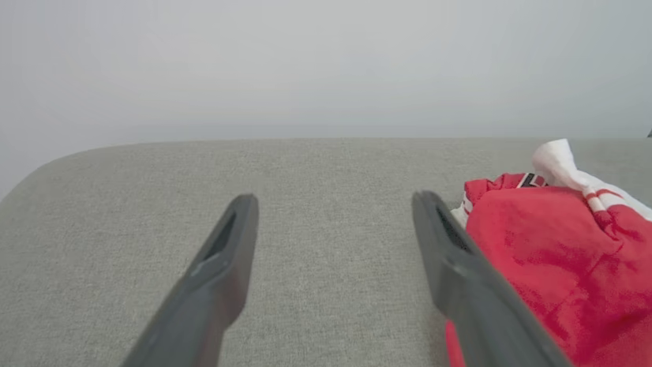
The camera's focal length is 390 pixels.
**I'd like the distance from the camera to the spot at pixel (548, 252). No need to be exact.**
approx. 23 centimeters

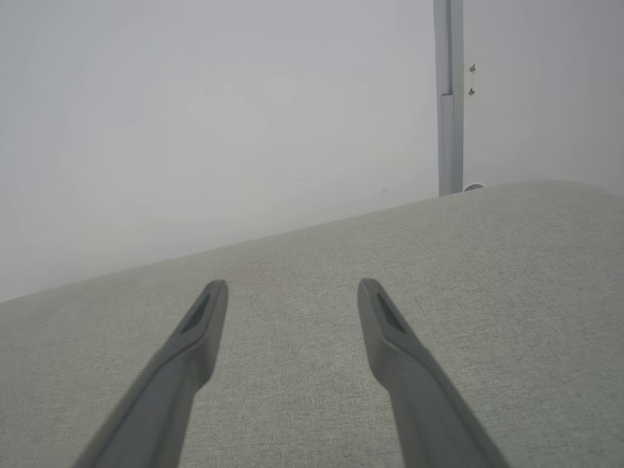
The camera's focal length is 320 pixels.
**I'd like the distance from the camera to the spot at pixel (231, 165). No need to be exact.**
approx. 58 centimeters

